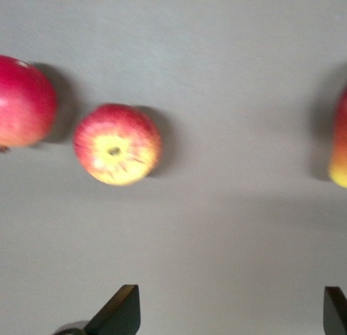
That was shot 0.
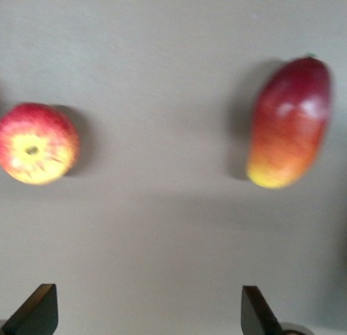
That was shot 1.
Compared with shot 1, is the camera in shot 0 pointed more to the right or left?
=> left
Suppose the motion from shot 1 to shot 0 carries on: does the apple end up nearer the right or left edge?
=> right
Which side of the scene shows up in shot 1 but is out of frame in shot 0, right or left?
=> right
